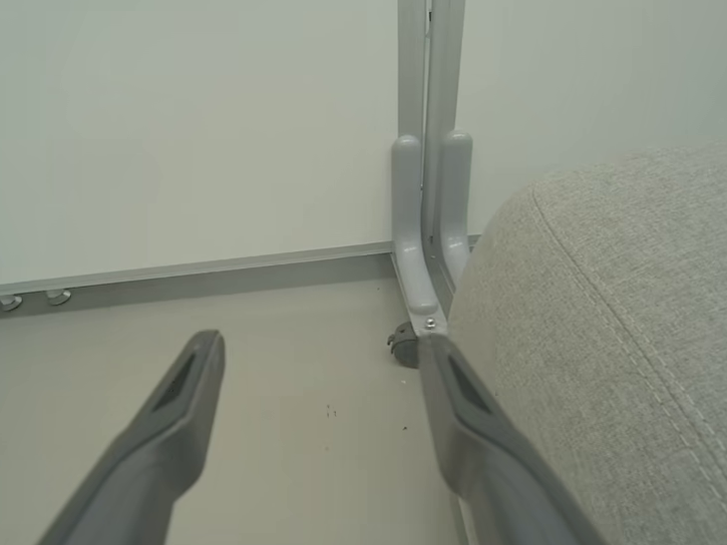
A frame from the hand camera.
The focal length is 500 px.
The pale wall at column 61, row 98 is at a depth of 22.5 in.
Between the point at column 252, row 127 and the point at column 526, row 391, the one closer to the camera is the point at column 526, row 391.
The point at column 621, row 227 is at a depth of 10.5 in.
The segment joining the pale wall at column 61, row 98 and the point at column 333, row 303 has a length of 17.8 in.
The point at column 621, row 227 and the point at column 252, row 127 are 18.9 in apart.
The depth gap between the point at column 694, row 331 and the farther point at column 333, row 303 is 21.4 in.
